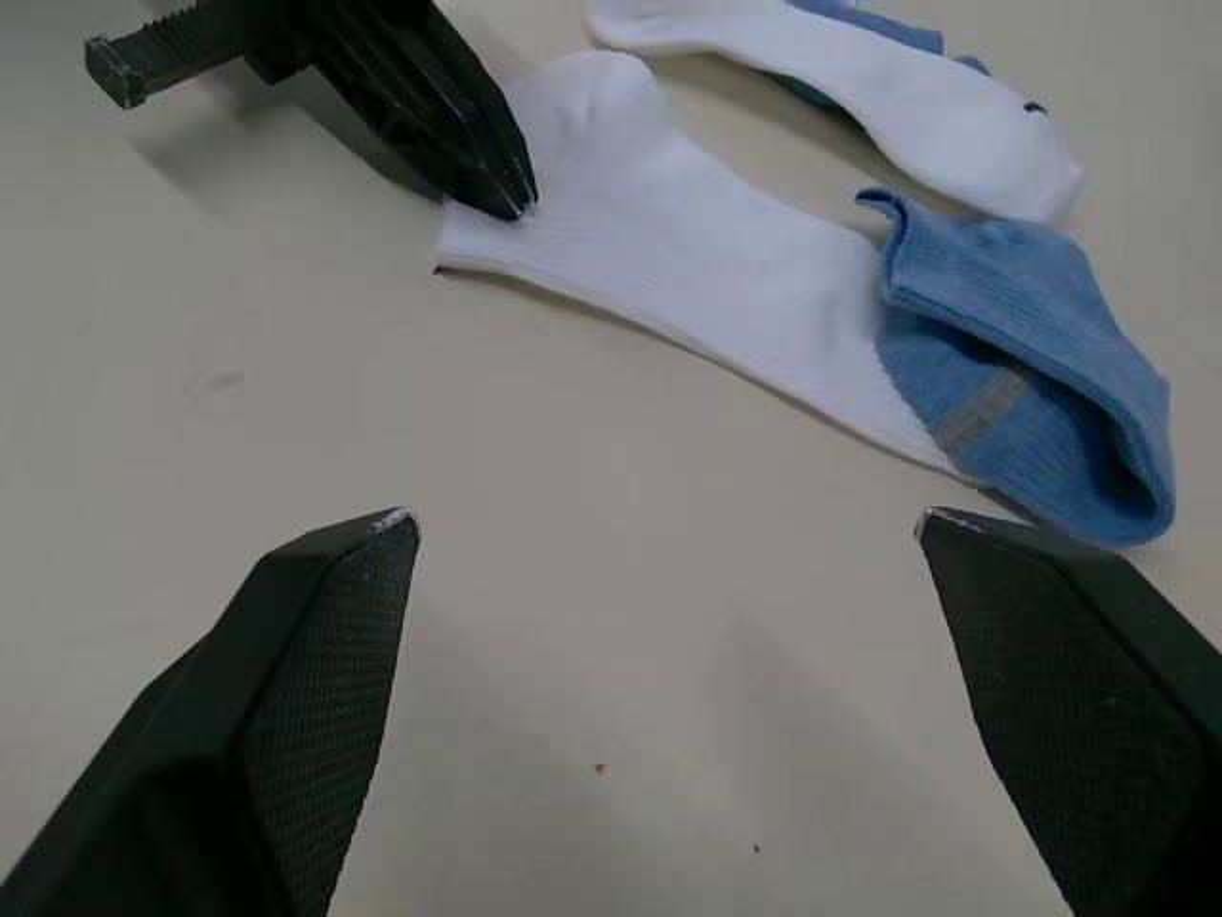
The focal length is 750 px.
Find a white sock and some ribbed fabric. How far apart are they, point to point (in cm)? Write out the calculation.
White sock: at (944, 123), depth ~ 27.1 cm
Ribbed fabric: at (1003, 344), depth ~ 20.3 cm
Difference in the image plane ~ 9.3 cm
Depth difference = 27.1 - 20.3 = 6.8 cm
Total distance = sqrt(difference in the image plane**2 + depth difference**2) = sqrt(9.3**2 + 6.8**2) = 11.5 cm
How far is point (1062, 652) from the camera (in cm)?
7.1
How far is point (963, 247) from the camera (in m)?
0.228
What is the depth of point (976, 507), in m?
0.203
